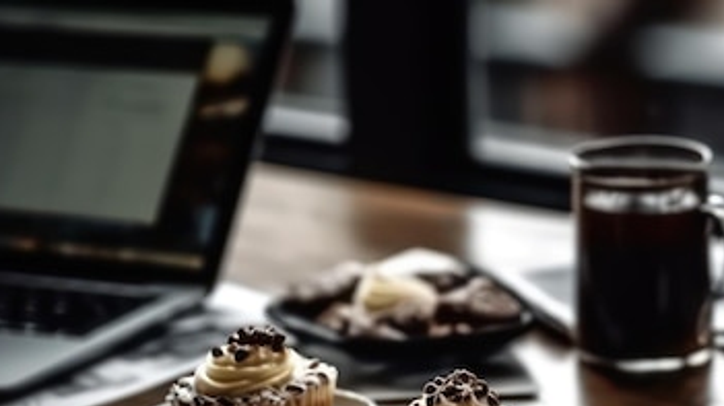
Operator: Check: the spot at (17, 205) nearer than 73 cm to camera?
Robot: no
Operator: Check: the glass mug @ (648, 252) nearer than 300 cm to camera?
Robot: yes
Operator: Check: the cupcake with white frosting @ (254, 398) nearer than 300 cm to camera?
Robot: yes
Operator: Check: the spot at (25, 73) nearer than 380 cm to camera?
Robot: yes
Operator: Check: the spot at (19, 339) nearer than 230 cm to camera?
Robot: yes
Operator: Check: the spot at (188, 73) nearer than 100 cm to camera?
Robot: no
